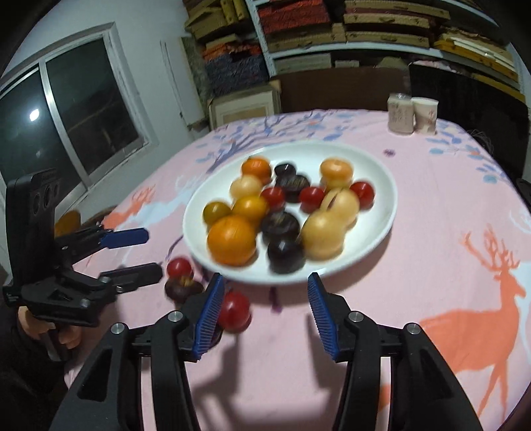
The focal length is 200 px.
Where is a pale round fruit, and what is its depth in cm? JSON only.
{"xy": [323, 232], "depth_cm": 16.3}
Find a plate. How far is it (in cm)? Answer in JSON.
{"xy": [307, 154], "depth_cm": 31.4}
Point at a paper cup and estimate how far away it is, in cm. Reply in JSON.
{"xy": [421, 111], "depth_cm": 30.8}
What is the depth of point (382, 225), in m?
0.163
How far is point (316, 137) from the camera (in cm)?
41.9
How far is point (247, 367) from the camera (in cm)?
13.1
